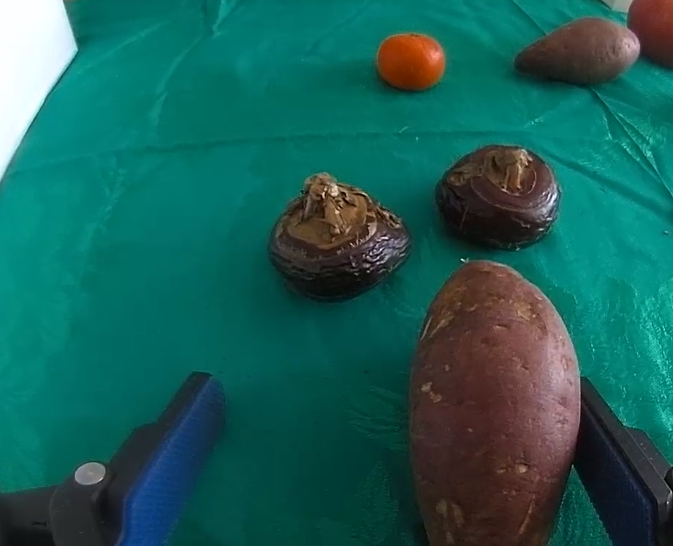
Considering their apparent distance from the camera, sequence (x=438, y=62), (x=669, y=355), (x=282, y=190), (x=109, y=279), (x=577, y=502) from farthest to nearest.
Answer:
(x=438, y=62) > (x=282, y=190) > (x=109, y=279) > (x=669, y=355) > (x=577, y=502)

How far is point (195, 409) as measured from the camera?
0.10 m

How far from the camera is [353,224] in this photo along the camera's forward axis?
12.4cm

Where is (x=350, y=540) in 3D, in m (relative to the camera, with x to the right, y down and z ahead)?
(0.002, 0.066, 0.098)

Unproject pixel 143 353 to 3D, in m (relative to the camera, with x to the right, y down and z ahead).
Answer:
(-0.060, 0.025, 0.130)

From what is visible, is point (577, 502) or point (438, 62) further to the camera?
point (438, 62)

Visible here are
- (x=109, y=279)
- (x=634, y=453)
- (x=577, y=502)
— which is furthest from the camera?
(x=109, y=279)

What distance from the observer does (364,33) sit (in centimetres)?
24.6

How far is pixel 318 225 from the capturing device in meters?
0.12

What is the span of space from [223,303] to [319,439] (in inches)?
2.08

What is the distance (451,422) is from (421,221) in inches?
3.45

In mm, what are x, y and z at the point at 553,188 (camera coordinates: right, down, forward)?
(72, -28, 138)

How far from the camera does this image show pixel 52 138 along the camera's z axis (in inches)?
8.02

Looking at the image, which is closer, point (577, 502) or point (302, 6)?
point (577, 502)

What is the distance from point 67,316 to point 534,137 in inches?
7.99

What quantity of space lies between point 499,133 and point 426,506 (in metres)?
0.16

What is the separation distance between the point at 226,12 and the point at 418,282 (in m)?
0.26

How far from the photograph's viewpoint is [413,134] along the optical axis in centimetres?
18.5

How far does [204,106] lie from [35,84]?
127mm

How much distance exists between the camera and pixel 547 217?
0.14m

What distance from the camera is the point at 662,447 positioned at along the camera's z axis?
10.0 centimetres

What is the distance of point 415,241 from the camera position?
0.495 feet

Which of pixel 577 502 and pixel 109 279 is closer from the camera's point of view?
pixel 577 502
